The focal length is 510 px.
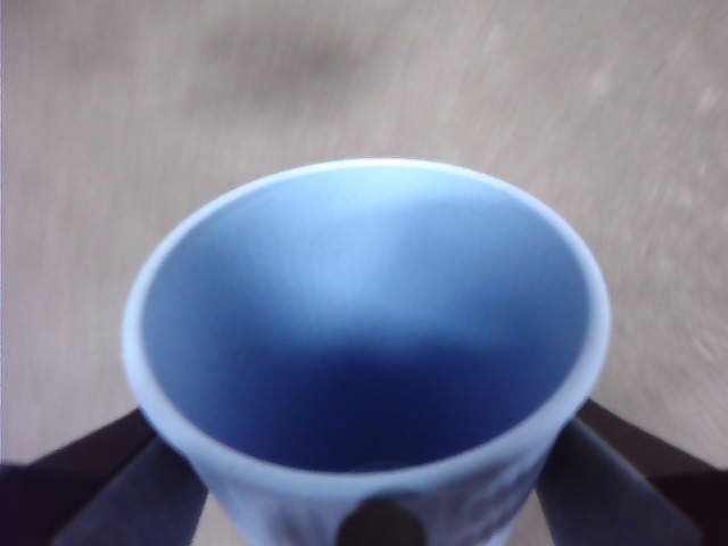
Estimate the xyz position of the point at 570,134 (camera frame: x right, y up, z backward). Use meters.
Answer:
(0.120, 0.083, -0.313)

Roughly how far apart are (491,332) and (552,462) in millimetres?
30

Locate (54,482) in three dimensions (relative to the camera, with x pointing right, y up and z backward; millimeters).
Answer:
(-47, -31, -76)

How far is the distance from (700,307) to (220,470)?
30.8cm

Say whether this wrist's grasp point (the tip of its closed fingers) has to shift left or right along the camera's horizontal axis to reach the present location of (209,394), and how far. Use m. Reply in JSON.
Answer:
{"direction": "left", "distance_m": 0.033}

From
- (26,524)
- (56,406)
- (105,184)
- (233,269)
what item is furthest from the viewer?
(105,184)

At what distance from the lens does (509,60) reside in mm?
322

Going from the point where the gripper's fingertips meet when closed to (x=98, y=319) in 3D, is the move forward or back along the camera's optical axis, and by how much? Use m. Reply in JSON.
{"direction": "forward", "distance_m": 0.082}

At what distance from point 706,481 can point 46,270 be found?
23.6 cm

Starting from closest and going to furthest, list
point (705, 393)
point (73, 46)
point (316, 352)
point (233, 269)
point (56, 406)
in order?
point (233, 269)
point (316, 352)
point (56, 406)
point (73, 46)
point (705, 393)

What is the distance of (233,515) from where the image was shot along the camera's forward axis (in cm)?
8.3

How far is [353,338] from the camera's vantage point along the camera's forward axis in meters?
0.137

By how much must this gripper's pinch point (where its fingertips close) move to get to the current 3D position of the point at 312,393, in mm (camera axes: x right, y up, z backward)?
(-17, -8, -8)

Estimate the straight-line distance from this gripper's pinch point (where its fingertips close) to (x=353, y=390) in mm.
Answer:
16

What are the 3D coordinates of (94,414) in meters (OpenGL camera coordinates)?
(-0.110, -0.057, -0.204)

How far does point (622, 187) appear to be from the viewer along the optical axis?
1.014 feet

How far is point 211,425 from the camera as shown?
10.4 cm

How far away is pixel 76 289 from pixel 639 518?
217 millimetres

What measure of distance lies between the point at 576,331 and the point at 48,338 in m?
0.206

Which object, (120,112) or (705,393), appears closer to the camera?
(120,112)

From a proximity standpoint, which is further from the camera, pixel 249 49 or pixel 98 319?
pixel 249 49

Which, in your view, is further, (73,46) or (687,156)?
(687,156)

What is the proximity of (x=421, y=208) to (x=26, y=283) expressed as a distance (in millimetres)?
184

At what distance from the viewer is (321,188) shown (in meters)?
0.114

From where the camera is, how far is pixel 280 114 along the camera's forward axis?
27.0 cm

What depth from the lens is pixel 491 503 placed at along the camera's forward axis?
0.074 meters

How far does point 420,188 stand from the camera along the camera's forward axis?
0.113 meters
